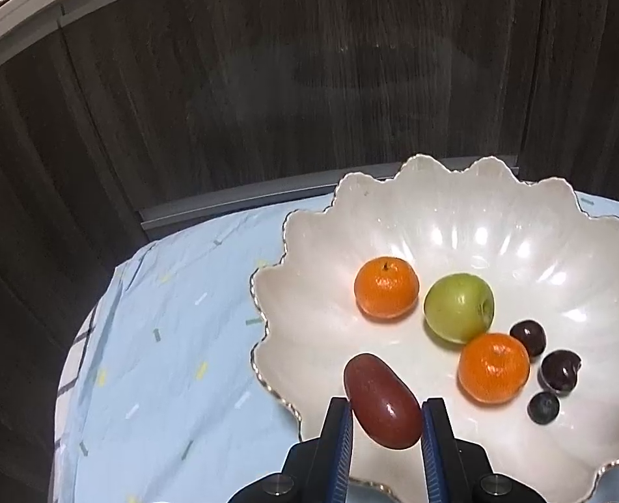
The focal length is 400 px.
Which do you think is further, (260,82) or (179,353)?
(260,82)

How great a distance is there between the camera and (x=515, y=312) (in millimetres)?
281

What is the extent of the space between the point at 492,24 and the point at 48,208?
0.70 m

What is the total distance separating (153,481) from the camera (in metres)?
0.23

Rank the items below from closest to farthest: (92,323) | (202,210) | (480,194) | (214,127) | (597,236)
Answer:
(597,236) → (480,194) → (92,323) → (214,127) → (202,210)

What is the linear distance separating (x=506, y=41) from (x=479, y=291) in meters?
0.37

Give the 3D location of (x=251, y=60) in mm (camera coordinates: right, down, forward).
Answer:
(-79, -233, 449)

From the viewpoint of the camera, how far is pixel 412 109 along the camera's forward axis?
49.7 centimetres

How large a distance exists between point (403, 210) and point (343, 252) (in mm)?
65

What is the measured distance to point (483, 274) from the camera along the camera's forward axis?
313mm

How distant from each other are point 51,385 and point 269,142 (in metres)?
0.73

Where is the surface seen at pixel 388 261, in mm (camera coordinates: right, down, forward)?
(57, 7, 286)

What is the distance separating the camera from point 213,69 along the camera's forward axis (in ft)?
1.48

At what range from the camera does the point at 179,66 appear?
0.45 m

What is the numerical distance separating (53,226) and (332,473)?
2.257ft

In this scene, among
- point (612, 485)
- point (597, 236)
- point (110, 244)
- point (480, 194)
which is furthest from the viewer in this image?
point (110, 244)

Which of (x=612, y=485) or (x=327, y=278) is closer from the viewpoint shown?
(x=612, y=485)

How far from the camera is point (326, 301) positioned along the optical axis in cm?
29.8

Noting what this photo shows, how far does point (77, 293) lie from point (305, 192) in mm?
501

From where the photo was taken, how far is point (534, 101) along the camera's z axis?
473 mm

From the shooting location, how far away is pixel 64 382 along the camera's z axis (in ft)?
1.04

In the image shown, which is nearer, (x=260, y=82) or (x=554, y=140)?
(x=260, y=82)

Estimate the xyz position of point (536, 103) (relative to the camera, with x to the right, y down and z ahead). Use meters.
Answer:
(0.306, -0.223, 0.475)
